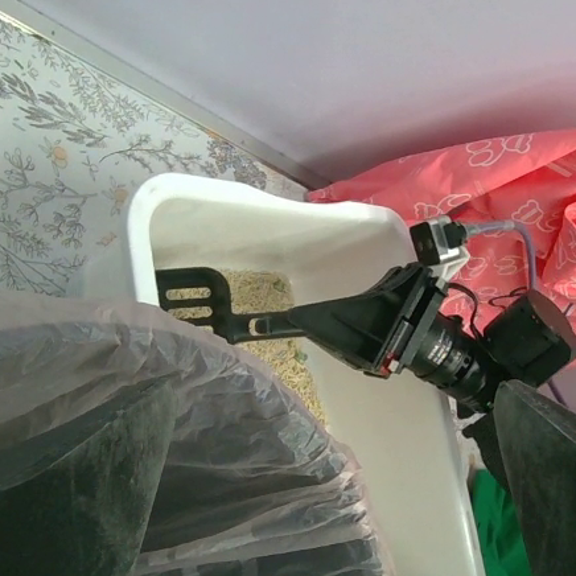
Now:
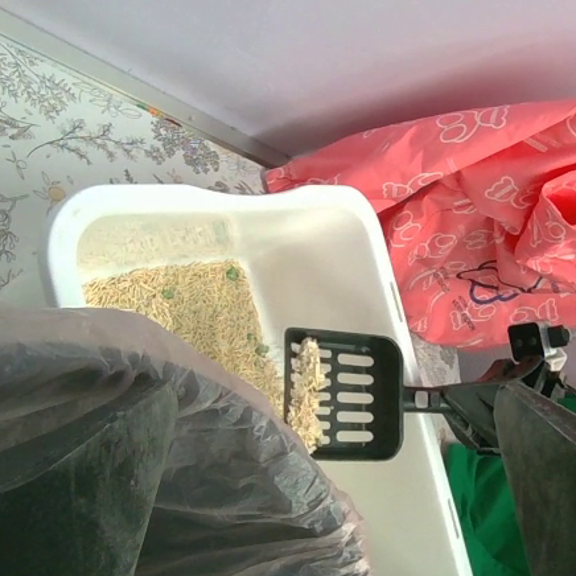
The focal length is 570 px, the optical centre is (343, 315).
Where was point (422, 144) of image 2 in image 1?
[452, 168]
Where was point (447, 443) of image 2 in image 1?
[475, 469]
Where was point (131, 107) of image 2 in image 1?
[191, 128]
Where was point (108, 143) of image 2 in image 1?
[169, 156]
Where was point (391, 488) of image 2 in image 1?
[410, 495]
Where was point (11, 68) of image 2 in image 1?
[92, 88]
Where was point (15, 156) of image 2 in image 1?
[89, 161]
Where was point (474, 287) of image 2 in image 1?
hidden
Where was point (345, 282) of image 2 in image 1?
hidden
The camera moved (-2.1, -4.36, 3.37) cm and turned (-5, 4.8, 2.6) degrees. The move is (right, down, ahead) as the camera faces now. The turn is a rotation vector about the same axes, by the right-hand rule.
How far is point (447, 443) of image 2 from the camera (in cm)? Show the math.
In image 1: (475, 469)
Lens distortion: small
Without the rotation = (475, 469) rotated by (5, -4.8, -2.6) degrees = (429, 410)
Shift in y = 410 - 443 = -33 px
Pixels from centre = 410 - 315 = 95 px
Depth = (focal length × move down - pixels from centre × move ahead) / shift = (570 × (-4.36) - 95 × 3.37) / (-33) = (-2485.2 - 320.15) / (-33) = -2805.35 / (-33) = 85.0 cm
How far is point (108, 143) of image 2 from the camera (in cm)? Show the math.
In image 1: (169, 156)
Lens distortion: small
Without the rotation = (169, 156) rotated by (5, -4.8, -2.6) degrees = (101, 105)
Shift in y = 105 - 143 = -38 px
Pixels from centre = 105 - 315 = -210 px
Depth = (focal length × move down - pixels from centre × move ahead) / shift = (570 × (-4.36) - (-210) × 3.37) / (-38) = (-2485.2 - (-707.7)) / (-38) = -1777.5 / (-38) = 46.8 cm
